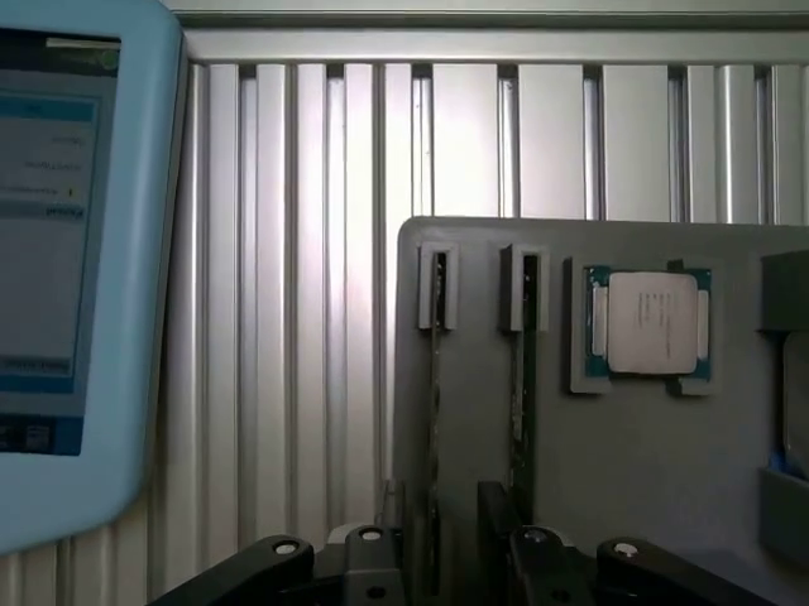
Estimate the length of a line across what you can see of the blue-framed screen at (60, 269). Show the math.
Physical span ~ 16.4 cm
Edges: (60, 38), (60, 455)
Span in the image = 455 - 38 = 417 px
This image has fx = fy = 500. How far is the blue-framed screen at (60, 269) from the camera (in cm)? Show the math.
Depth = focal length * physical span / span in the image = 500 * 16.4 / 417 = 19.7 cm
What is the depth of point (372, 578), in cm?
8.9
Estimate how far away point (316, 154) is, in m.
0.23
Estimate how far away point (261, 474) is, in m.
0.22
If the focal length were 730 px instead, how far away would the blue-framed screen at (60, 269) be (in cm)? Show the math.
Depth = focal length * physical span / span in the image = 730 * 16.4 / 417 = 28.7 cm
